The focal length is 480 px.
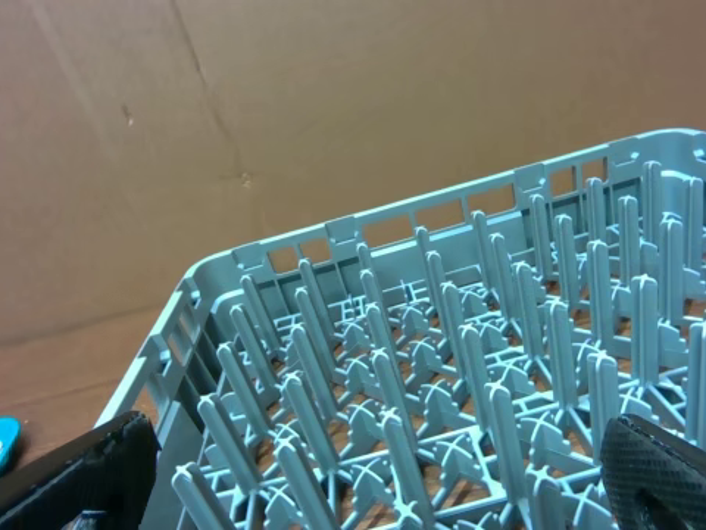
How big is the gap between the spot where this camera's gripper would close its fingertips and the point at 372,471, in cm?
20.8

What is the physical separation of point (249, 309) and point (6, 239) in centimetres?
38.7

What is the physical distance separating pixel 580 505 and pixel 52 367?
60.4 centimetres

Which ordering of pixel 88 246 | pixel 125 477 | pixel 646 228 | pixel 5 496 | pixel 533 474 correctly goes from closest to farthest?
pixel 5 496 < pixel 125 477 < pixel 533 474 < pixel 646 228 < pixel 88 246

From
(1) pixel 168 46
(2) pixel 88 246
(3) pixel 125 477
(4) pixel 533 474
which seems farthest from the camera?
(2) pixel 88 246

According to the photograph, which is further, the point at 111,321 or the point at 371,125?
the point at 111,321

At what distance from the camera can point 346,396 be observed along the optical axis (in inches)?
14.69

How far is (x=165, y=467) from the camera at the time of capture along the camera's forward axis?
304mm

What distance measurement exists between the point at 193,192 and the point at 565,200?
0.430m

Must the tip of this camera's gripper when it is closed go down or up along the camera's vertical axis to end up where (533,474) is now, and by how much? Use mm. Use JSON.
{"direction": "down", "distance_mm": 74}

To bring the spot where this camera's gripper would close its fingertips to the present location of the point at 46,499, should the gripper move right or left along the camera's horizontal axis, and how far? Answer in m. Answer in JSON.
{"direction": "left", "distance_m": 0.047}

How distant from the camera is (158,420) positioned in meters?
0.332

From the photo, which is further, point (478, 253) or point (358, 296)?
point (358, 296)

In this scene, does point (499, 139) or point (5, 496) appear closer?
point (5, 496)

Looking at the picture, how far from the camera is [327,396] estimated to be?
1.126 ft

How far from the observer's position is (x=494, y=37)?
0.516 metres

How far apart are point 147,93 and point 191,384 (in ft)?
1.150

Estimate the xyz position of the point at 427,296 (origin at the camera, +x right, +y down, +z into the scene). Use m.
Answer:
(0.076, 0.032, 0.480)

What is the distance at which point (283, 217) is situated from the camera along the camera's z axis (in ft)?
2.009

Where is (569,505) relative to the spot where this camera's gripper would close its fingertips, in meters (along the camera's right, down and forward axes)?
(0.100, 0.082, 0.130)

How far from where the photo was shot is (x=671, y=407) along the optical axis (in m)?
0.271

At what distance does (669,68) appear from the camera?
52.5 centimetres

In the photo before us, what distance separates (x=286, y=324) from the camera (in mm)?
483

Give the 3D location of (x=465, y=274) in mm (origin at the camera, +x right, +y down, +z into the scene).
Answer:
(111, 9, 465)

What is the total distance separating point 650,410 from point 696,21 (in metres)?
0.469

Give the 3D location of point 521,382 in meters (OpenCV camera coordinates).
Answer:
(0.116, 0.081, 0.323)

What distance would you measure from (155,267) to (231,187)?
0.157 m
